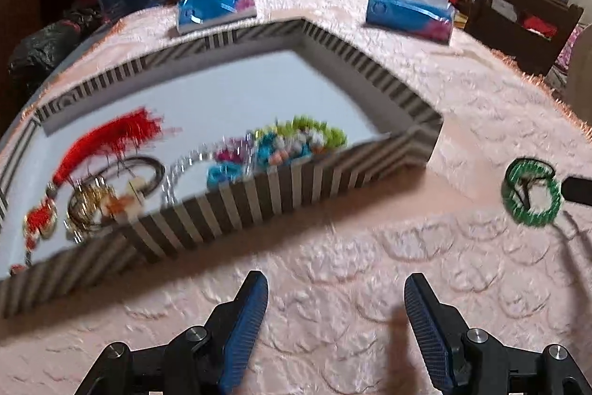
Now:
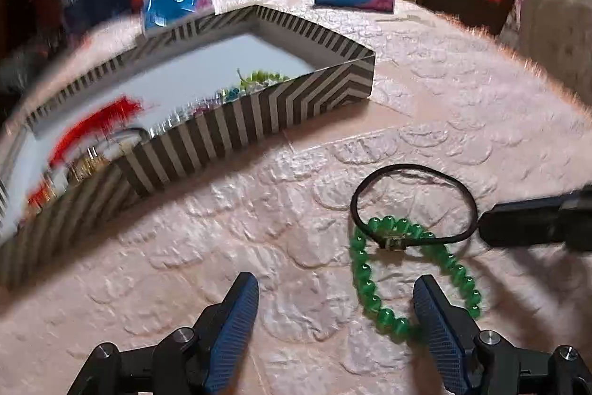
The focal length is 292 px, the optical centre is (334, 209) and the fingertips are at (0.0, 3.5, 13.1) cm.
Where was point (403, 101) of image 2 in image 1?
[462, 174]
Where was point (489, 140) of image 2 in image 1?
[547, 232]
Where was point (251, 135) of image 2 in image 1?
[287, 206]
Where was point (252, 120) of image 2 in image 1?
[289, 191]
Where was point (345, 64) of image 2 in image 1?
[409, 131]
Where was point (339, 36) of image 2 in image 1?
[399, 83]
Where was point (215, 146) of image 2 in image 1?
[241, 216]
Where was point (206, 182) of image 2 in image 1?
[228, 258]
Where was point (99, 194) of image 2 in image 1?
[101, 257]
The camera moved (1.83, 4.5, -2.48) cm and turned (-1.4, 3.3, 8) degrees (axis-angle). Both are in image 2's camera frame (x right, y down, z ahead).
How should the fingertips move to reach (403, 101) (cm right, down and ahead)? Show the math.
Match in image 1: (462, 174)
Lens distortion: too large to triangulate
Depth ≈ 21.4 cm
Right of the camera ≈ 5.4 cm
Down from the camera ≈ -8.5 cm
From the fingertips = (right, down, depth) - fingertips = (5.4, -8.5, 21.4) - (0.0, 3.5, 13.1) = (5.4, -12.0, 8.3) cm
Between the fingers? no
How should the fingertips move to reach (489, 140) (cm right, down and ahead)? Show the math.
Match in image 1: (547, 232)
Lens distortion: too large to triangulate
Depth ≈ 19.2 cm
Right of the camera ≈ 11.6 cm
Down from the camera ≈ -5.2 cm
From the fingertips = (right, down, depth) - fingertips = (11.6, -5.2, 19.2) - (0.0, 3.5, 13.1) = (11.6, -8.7, 6.1) cm
Between the fingers? no
